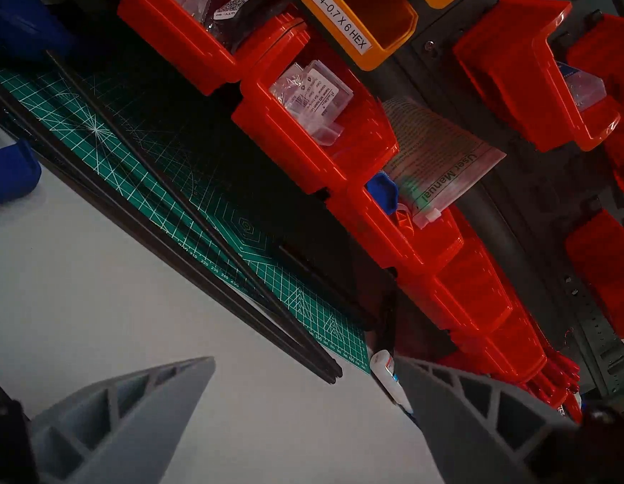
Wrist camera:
Q: Say the depth of the spot at 258,406. [cm]
A: Around 22.0 cm.
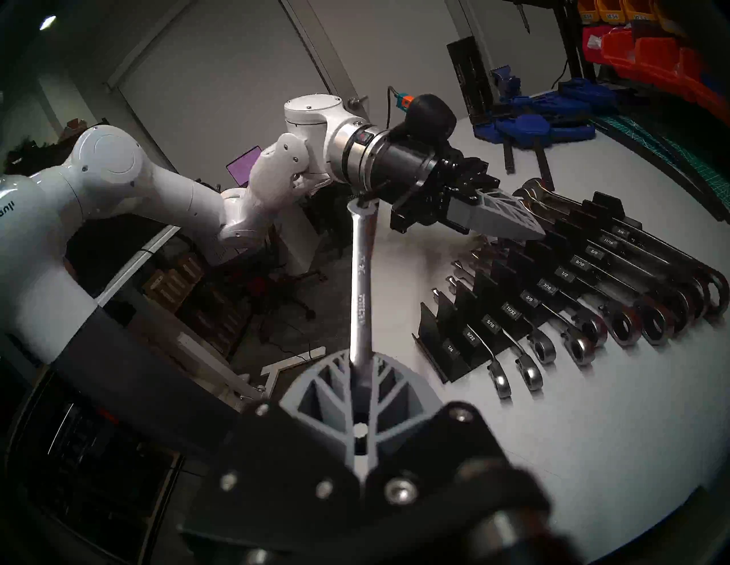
Q: Say the depth of the spot at 327,79. [cm]
A: Around 194.9 cm.
